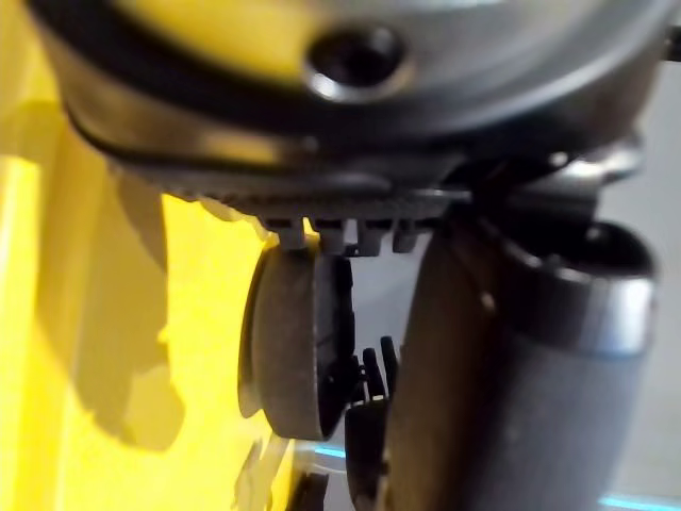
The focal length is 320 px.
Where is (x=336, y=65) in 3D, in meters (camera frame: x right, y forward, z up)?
(-0.002, 0.042, 0.027)

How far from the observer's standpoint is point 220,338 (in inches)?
6.97

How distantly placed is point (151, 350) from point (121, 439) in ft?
0.104

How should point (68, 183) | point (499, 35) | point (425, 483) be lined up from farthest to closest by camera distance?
point (68, 183)
point (425, 483)
point (499, 35)

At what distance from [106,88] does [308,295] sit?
6.56 inches

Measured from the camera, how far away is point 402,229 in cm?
9.8

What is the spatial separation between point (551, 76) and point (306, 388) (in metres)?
0.200

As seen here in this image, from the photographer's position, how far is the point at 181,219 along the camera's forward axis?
0.428 ft

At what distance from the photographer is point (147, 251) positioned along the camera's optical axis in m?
0.115

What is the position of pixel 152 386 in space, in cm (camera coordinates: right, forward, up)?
(-8.1, 12.7, -4.5)

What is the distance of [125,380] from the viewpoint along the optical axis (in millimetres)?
113

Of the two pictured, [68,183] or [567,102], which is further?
[68,183]

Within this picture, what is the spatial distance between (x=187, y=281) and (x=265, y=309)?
0.069 metres

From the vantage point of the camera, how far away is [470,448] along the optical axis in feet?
0.167

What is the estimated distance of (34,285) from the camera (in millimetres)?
79

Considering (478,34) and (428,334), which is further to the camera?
(428,334)

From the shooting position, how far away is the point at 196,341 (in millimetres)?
154

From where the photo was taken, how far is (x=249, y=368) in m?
0.222

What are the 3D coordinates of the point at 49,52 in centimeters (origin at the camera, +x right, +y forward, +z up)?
(-4.4, 4.4, 3.2)

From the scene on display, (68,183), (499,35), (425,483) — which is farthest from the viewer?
(68,183)

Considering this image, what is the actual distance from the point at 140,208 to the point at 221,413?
0.133 meters

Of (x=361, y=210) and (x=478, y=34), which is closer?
(x=478, y=34)
